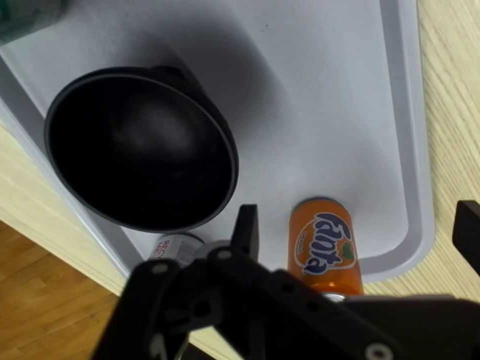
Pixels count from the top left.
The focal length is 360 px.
Edge to edge, how wide is the black bowl at (143, 153)?
(1) 58.4 centimetres
(2) 12.1 centimetres
(3) 26.6 centimetres
2
Estimate depth: the orange can at (323, 255).
(1) 55.7 centimetres
(2) 26.5 centimetres
2
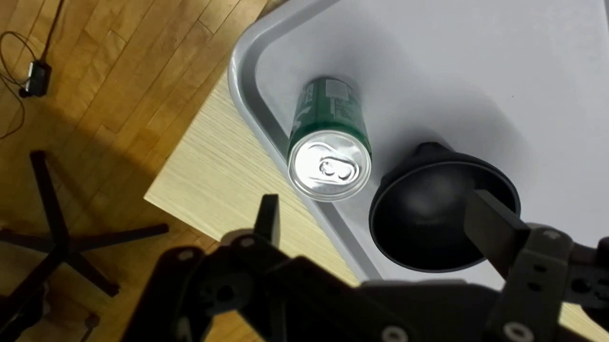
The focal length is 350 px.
Edge to edge, how wide is the green can at (329, 150)?
(1) 7.4 centimetres
(2) 4.9 centimetres
(3) 11.2 centimetres
2
Estimate depth: the green can at (329, 150).
(1) 38.2 centimetres
(2) 21.7 centimetres
(3) 12.4 centimetres
2
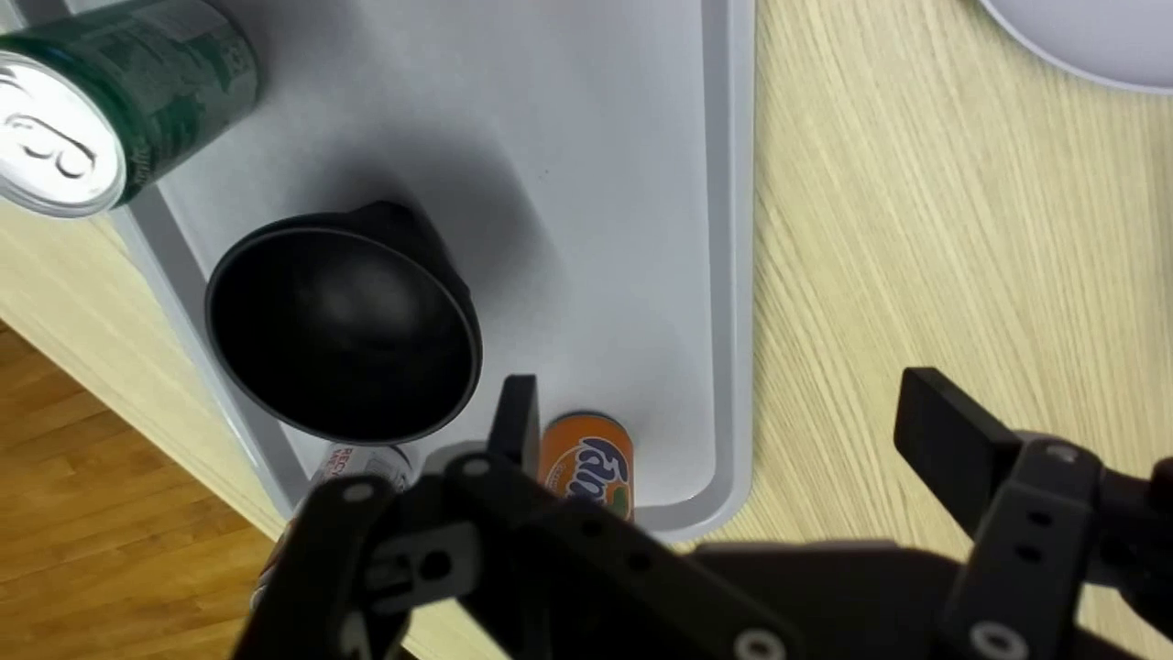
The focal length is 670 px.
Estimate depth: the Fanta can at (588, 450).
(1) 61.0 centimetres
(2) 37.0 centimetres
2
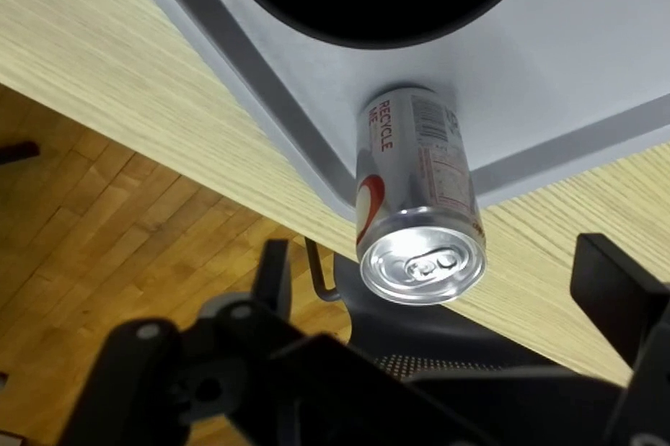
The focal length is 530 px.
Estimate depth: the cylindrical silver metal can at (419, 226).
(1) 21.2 centimetres
(2) 33.9 centimetres
1
